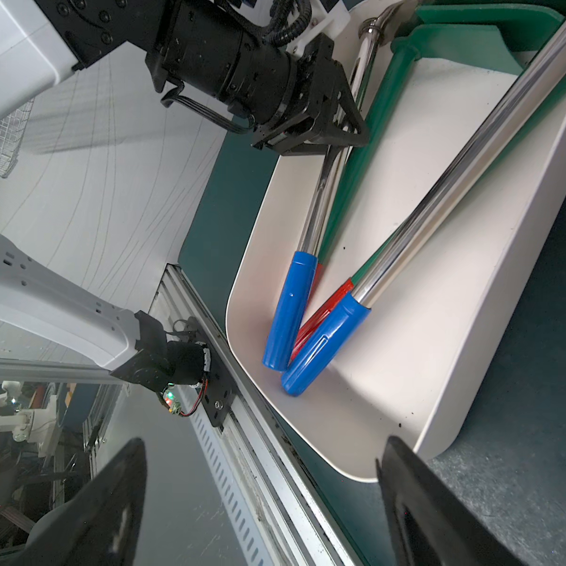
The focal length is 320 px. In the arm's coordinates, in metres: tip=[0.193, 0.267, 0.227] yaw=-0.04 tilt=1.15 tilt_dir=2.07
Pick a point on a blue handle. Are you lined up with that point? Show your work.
Blue handle: at (338, 327)
Spot straight below the gripper: (490, 448)
Error right in the image ≈ -0.080 m
Error up in the image ≈ 0.089 m
Image right, in the arm's axes = (cos(yaw), sin(yaw)) = (cos(-0.04), sin(-0.04)) = (0.999, -0.040)
Image up, in the arm's axes = (-sin(yaw), cos(yaw)) = (0.040, 0.999)
Move = error right × image right + error up × image up = -0.080 × (0.999, -0.040) + 0.089 × (0.040, 0.999) = (-0.076, 0.092) m
Goal = tip + move = (0.193, 0.267) + (-0.076, 0.092) = (0.117, 0.359) m
Distance to move = √((-0.076)² + 0.092²) = 0.119 m
Lined up (within 0.02 m)? 0.119 ≥ 0.02, so no
